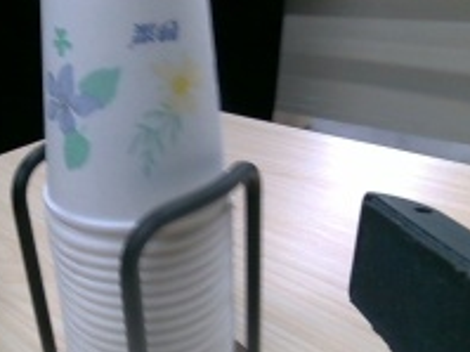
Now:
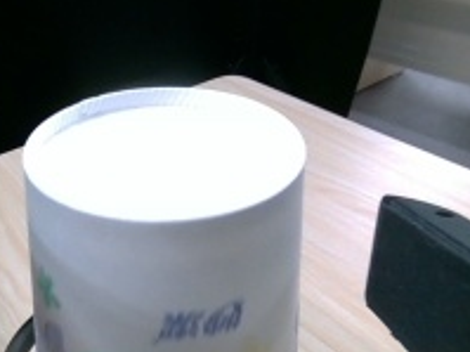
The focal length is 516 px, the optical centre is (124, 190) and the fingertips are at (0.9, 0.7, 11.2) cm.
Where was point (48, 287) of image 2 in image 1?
[62, 36]
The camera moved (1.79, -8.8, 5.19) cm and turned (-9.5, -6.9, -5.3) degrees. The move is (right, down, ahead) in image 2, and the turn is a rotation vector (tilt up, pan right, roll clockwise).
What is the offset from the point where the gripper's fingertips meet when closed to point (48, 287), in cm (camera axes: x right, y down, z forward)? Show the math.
Same point in image 1: (62, 36)
Lens distortion: small
With the camera's turn undone = (62, 36) rotated by (9.5, 6.9, 5.3) degrees = (142, -64)
Parallax in y = -64 - 287 = -351 px
Pixels from centre = -64 - 190 = -254 px
Depth = (focal length * move down - pixels from centre * move ahead) / parallax = (516 * (-8.8) - (-254) * 5.19) / (-351) = (-4540.8 - (-1318.26)) / (-351) = -3222.54 / (-351) = 9.2 cm
Right of the camera = (x - centre x) * depth / focal length = (48 - 124) * 9.2 / 516 = -1.4 cm
Down from the camera = (y - centre y) * depth / focal length = (287 - 190) * 9.2 / 516 = 1.7 cm
Offset = (right, down, depth) - fingertips = (-1.4, 1.7, 9.2) - (0.9, 0.7, 11.2) = (-2.3, 1.0, -2.0) cm
Between the fingers? maybe
